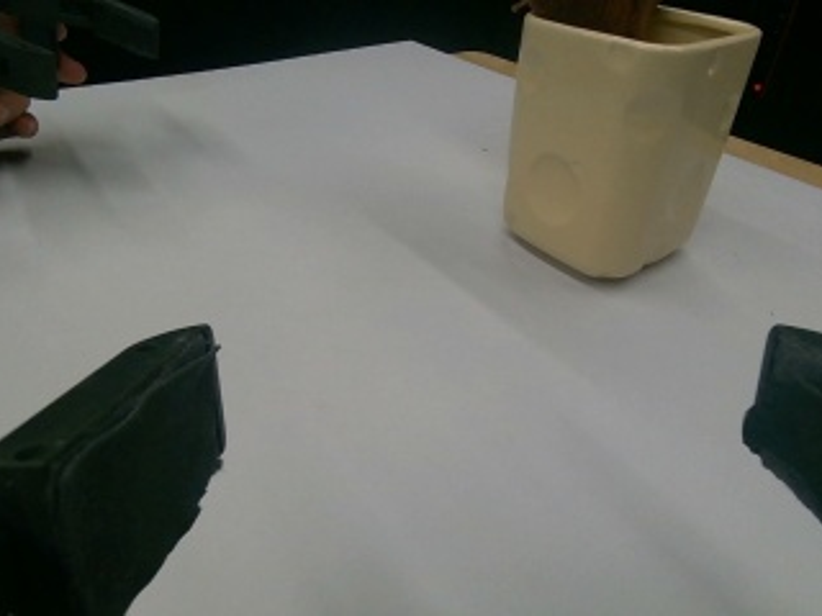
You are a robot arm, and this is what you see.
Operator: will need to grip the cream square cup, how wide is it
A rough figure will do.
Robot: 0.10 m
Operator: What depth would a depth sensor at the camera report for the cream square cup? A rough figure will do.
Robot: 0.22 m
